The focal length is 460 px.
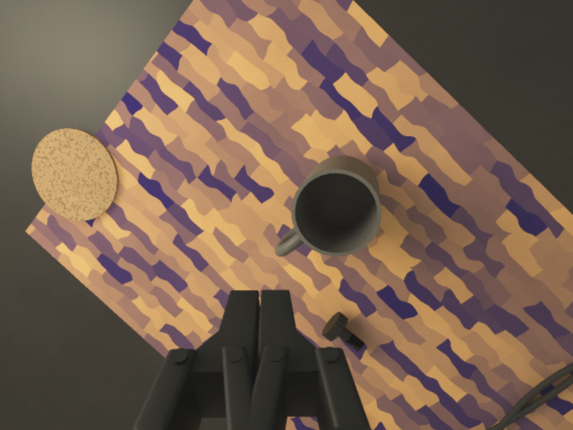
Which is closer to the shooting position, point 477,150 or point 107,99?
point 477,150

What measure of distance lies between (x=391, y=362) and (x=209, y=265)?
0.694ft

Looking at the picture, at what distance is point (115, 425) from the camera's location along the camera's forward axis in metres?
0.549

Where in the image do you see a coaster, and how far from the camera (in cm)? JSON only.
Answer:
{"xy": [75, 174], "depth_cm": 47.0}

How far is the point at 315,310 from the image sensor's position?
0.465 meters

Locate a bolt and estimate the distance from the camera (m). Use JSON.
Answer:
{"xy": [339, 330], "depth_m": 0.436}

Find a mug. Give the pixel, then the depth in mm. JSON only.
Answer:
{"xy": [335, 209], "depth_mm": 431}

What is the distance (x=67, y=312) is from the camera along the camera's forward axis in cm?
52.0

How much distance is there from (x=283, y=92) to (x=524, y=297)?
293 mm

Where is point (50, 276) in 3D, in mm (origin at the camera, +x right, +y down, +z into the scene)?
(-265, 69, 512)

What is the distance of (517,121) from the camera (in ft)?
1.276

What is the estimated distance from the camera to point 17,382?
1.833ft

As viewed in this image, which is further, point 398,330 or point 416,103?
point 398,330

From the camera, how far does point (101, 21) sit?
43.0 cm

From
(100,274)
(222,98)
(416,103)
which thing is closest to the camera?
(416,103)

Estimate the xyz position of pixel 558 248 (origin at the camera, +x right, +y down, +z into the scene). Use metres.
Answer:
(0.244, 0.030, 0.408)

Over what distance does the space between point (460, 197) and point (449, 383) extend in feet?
0.629

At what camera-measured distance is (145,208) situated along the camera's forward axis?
1.541 ft

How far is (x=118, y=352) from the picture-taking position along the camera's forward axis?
521mm

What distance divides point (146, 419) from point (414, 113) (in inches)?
13.96
